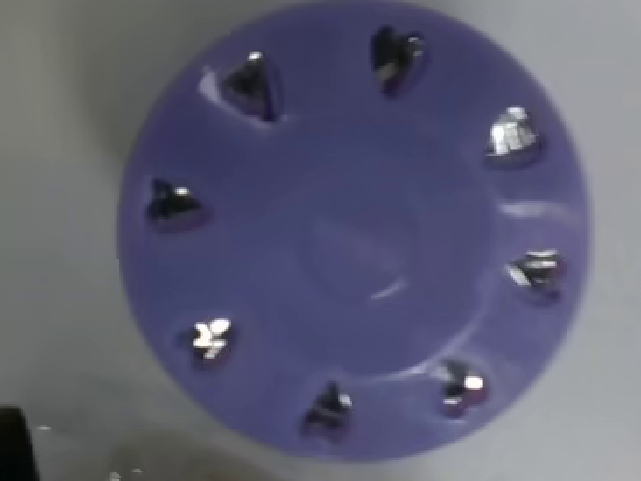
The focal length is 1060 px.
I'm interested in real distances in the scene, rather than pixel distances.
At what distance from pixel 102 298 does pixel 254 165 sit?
2.77 inches

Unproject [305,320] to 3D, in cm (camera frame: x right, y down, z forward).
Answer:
(-0.2, 1.2, 16.3)

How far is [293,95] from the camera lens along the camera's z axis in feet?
0.516

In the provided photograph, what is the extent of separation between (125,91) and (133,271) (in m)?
0.057

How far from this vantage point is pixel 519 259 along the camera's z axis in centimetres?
16.5

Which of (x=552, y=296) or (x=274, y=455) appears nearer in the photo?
(x=552, y=296)

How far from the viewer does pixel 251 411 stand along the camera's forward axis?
16.7 centimetres

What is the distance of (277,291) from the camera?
16.2 cm

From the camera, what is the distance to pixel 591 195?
22.2cm

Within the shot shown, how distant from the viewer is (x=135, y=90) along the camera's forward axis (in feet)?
0.687

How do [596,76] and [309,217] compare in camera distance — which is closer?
[309,217]

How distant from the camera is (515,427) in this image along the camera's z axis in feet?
0.749

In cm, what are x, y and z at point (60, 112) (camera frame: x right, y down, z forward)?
(-5.0, -2.5, 20.9)

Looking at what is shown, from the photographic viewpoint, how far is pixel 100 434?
0.720 feet

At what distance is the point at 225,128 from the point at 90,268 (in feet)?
0.224

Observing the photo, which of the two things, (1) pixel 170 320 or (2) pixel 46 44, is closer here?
(1) pixel 170 320

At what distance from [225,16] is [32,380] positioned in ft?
0.270

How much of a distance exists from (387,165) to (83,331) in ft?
0.283

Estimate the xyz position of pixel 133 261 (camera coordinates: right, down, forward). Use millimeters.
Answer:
(-28, 3, 164)

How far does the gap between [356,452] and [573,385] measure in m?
0.075

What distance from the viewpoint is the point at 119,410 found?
219 millimetres
